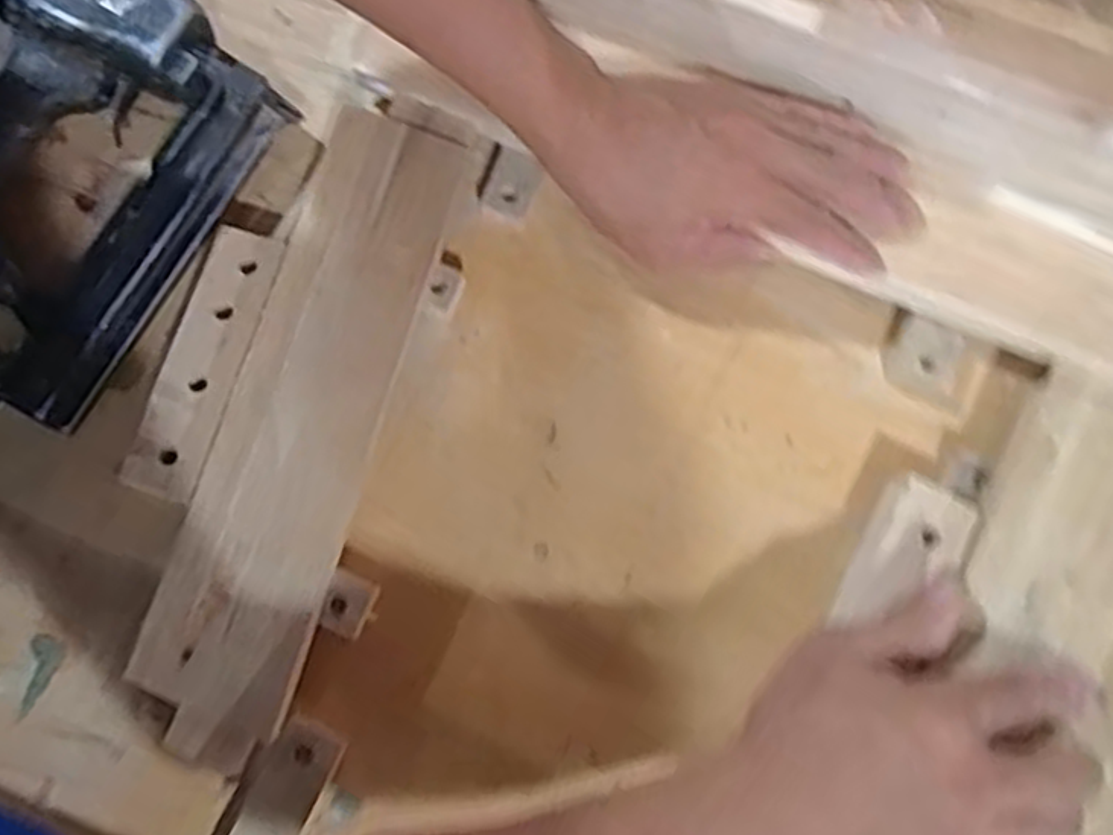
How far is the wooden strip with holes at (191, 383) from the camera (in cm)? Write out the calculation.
Edges: (254, 234), (153, 495)
True size ≈ 13.9 cm
Apparent size = √((254 − 153)² + (495 − 234)²) = 280 px
Focal length ≈ 1000 px
Distance = focal length × true size ÷ apparent size = 1000 × 13.9 ÷ 280 = 49.6 cm
